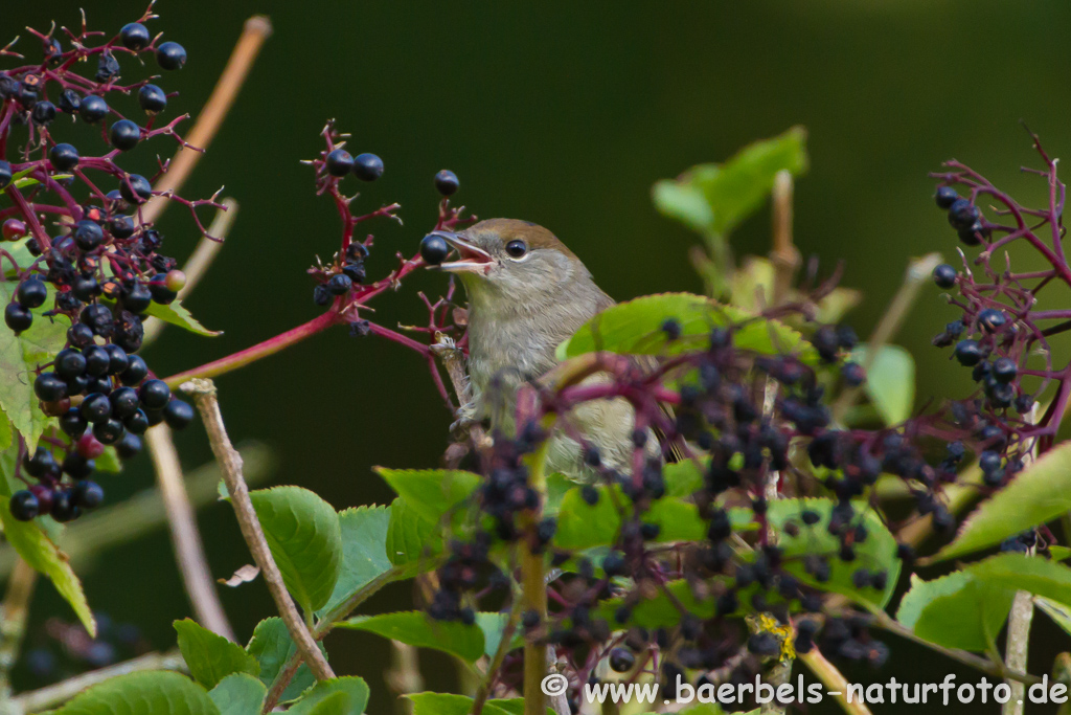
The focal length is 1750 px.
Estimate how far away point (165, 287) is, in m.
0.425
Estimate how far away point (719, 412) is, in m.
0.346
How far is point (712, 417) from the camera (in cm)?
34.5
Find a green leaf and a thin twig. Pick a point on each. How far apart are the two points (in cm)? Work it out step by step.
Green leaf: at (694, 329), depth ≈ 36.3 cm
Thin twig: at (253, 526), depth ≈ 38.8 cm
Difference in the image plane ≈ 10.5 cm
Depth difference = 38.8 - 36.3 = 2.5 cm
Distance = √(difference in the image plane² + depth difference²) = √(10.5² + 2.5²) = 10.8 cm
